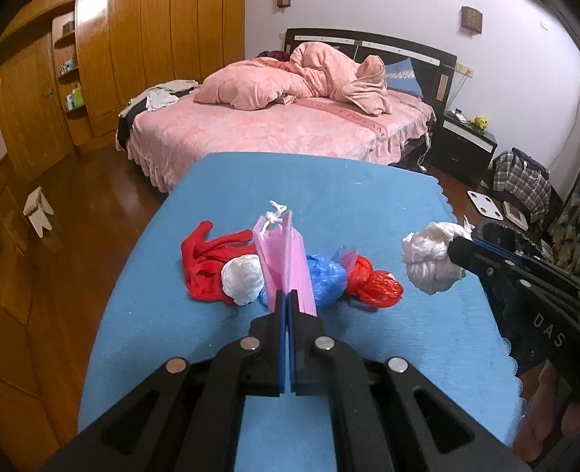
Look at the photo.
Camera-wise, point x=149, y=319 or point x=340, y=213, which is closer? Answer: point x=149, y=319
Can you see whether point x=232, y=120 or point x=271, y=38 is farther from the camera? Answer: point x=271, y=38
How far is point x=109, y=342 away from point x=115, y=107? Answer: 2.909 metres
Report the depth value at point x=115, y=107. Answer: 1.838 metres
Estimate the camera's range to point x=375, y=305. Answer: 0.250 metres
